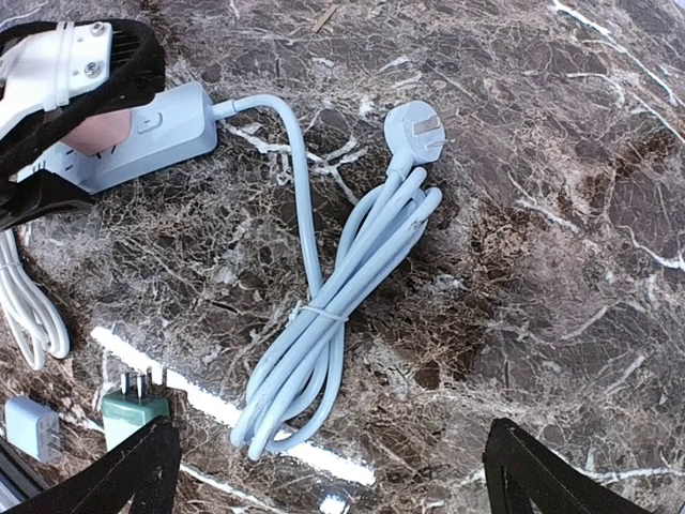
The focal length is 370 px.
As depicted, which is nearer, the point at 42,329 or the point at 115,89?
the point at 115,89

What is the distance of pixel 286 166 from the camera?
22.0cm

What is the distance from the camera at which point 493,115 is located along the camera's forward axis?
21.4 cm

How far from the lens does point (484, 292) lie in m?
0.202

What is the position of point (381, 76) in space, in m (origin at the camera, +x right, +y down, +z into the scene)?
(0.032, -0.121, 0.222)

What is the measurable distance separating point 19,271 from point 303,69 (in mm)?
265

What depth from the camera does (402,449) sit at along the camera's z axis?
0.643 feet

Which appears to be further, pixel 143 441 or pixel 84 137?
pixel 84 137

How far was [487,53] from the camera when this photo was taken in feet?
0.718

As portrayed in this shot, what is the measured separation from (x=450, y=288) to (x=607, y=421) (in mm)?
154

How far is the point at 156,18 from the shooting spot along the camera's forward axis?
0.809ft

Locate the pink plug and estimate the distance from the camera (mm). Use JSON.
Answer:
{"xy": [103, 129], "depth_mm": 186}

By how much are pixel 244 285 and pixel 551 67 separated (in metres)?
0.267

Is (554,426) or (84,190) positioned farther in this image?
(84,190)

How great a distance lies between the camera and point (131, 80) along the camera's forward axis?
0.128 m

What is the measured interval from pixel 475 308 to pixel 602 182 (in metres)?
0.131

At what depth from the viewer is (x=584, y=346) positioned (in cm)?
19.3

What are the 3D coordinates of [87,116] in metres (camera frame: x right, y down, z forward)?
(-0.106, -0.061, 0.126)
